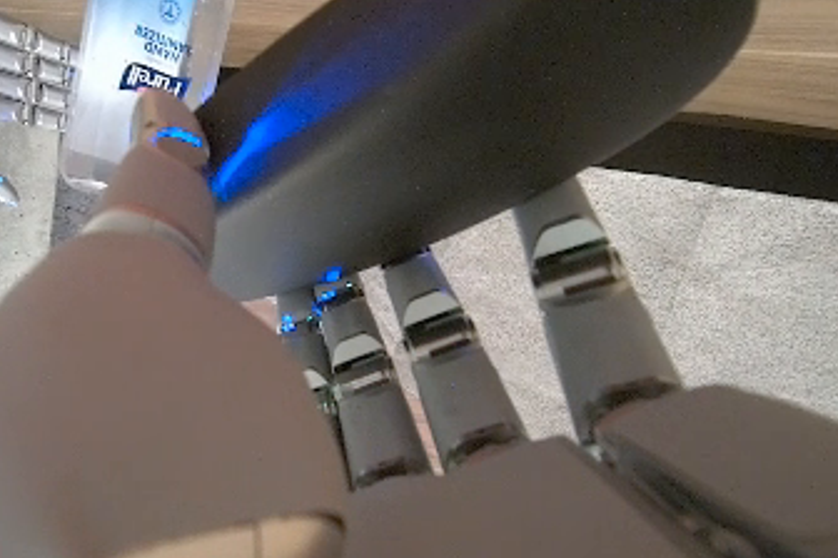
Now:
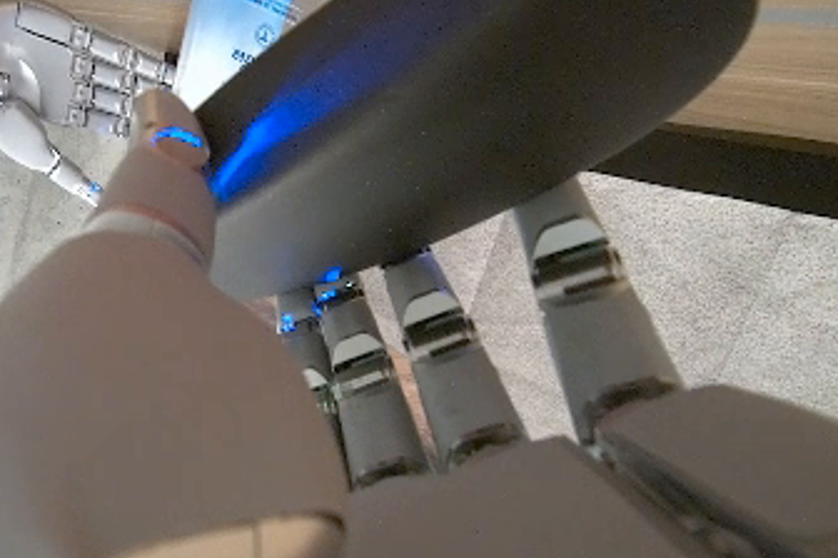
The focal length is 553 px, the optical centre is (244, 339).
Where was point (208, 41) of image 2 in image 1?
[110, 18]
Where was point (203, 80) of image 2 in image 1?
[109, 62]
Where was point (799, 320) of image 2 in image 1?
[726, 292]
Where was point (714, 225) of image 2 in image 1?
[642, 202]
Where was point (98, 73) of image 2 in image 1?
out of view
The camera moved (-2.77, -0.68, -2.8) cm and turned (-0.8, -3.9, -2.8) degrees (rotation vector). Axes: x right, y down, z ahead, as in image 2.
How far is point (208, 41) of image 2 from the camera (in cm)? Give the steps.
Match in image 1: (110, 18)
Lens distortion: small, but non-square pixels can throw off triangulation
Depth ~ 38.1 cm
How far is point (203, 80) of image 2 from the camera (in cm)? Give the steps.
Match in image 1: (109, 62)
Lens distortion: small, but non-square pixels can throw off triangulation
Depth ~ 38.5 cm
